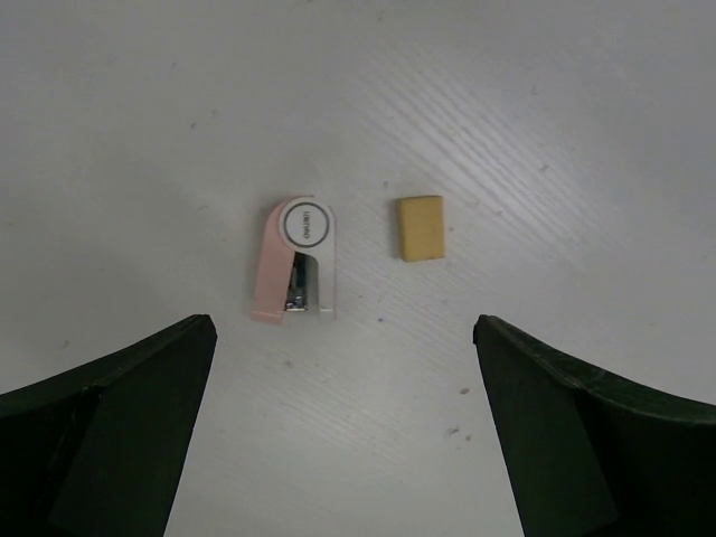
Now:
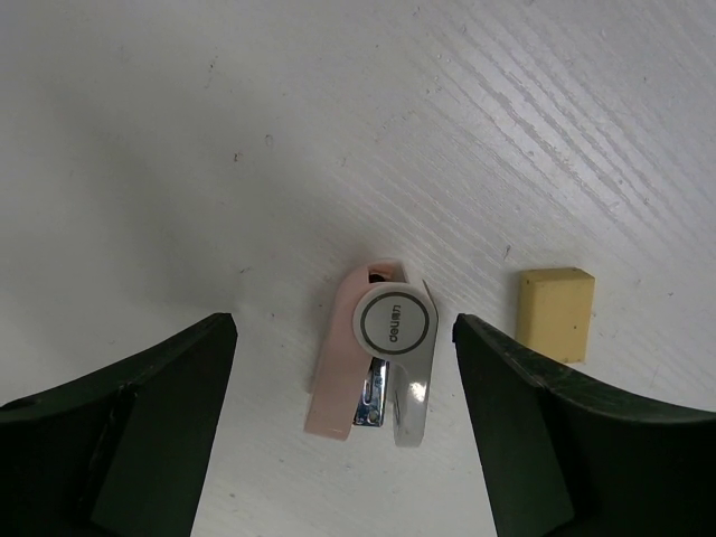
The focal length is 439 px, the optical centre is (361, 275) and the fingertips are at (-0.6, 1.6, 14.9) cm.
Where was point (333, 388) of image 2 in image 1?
[268, 282]
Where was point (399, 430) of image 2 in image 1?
[317, 308]
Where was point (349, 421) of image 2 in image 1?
[282, 308]
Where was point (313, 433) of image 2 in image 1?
[257, 322]
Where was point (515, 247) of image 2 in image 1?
[390, 182]
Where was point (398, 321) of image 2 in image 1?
[309, 223]
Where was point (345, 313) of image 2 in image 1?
[272, 221]
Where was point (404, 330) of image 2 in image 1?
[313, 229]
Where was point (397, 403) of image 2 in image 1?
[314, 287]
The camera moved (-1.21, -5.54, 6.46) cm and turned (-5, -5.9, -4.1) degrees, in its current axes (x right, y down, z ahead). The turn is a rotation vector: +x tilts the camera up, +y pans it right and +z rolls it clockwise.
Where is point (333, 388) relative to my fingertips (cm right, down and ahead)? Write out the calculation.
Same point in image 1: (268, 282)
Lens distortion: small
With the camera's turn undone = (268, 282) rotated by (5, 5.9, 4.1) degrees = (315, 239)
Shift in y = 239 - 388 = -149 px
Pixels from centre = 239 - 275 = -36 px
Depth = (focal length * move down - pixels from centre * move ahead) / shift = (439 * (-5.54) - (-36) * 6.46) / (-149) = (-2432.06 - (-232.56)) / (-149) = -2199.5 / (-149) = 14.8 cm
Right of the camera = (x - centre x) * depth / focal length = (333 - 361) * 14.8 / 439 = -0.9 cm
Down from the camera = (y - centre y) * depth / focal length = (388 - 275) * 14.8 / 439 = 3.8 cm
From the fingertips = (right, down, depth) - fingertips = (-0.9, 3.8, 14.8) - (-0.6, 1.6, 14.9) = (-0.3, 2.2, -0.1) cm
Between the fingers? maybe
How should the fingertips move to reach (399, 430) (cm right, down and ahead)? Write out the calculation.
Same point in image 1: (317, 308)
Lens distortion: small
With the camera's turn undone = (317, 308) rotated by (5, 5.9, 4.1) degrees = (362, 268)
Shift in y = 268 - 430 = -162 px
Pixels from centre = 268 - 275 = -7 px
Depth = (focal length * move down - pixels from centre * move ahead) / shift = (439 * (-5.54) - (-7) * 6.46) / (-162) = (-2432.06 - (-45.22)) / (-162) = -2386.84 / (-162) = 14.7 cm
Right of the camera = (x - centre x) * depth / focal length = (399 - 361) * 14.7 / 439 = 1.3 cm
Down from the camera = (y - centre y) * depth / focal length = (430 - 275) * 14.7 / 439 = 5.2 cm
From the fingertips = (right, down, depth) - fingertips = (1.3, 5.2, 14.7) - (-0.6, 1.6, 14.9) = (1.9, 3.6, -0.2) cm
Between the fingers? no
